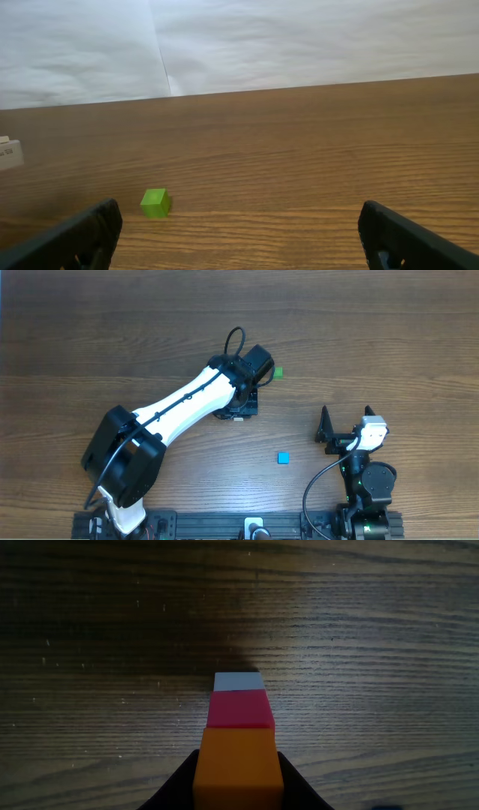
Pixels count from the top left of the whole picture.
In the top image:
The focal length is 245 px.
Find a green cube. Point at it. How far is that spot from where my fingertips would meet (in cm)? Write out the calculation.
Where the fingertips would meet: pixel (240, 210), depth ~ 9.8 cm
Green cube: pixel (156, 202), depth ~ 30.4 cm
Ahead = object depth - fingertip depth = 30.4 - 9.8 = 20.6 cm
Right of the fingertips ~ -10.5 cm
Down from the fingertips ~ 5.2 cm
Straight-line distance = sqrt(ahead**2 + right**2 + down**2) = sqrt(20.6**2 + (-10.5)**2 + 5.2**2) = 23.7 cm
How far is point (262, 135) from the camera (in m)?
0.454
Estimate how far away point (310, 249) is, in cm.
25.9
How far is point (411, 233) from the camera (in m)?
0.069
